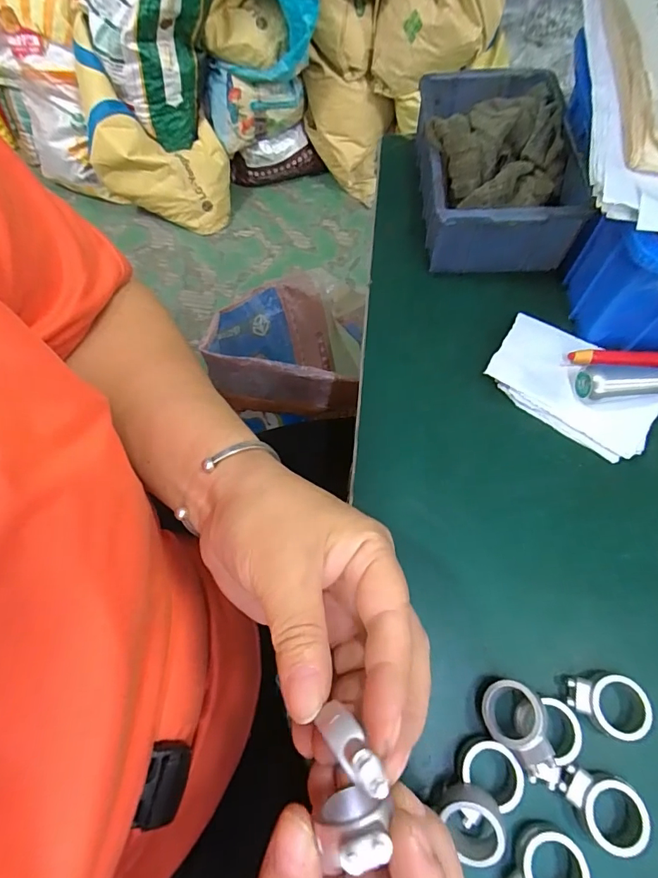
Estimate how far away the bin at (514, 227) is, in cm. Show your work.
Endpoints: (504, 69), (504, 272)
Actual size ~ 13.9 cm
Size in the image = 272 - 69 = 203 px
Focal length ~ 440 px
Depth = focal length * actual size / size in the image = 440 * 13.9 / 203 = 30.1 cm
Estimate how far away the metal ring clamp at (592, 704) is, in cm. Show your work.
Endpoints: (568, 677), (645, 737)
Actual size ~ 4.4 cm
Size in the image = sqrt((645 - 568)**2 + (737 - 677)**2) = 98 px
Depth = focal length * actual size / size in the image = 440 * 4.4 / 98 = 19.8 cm
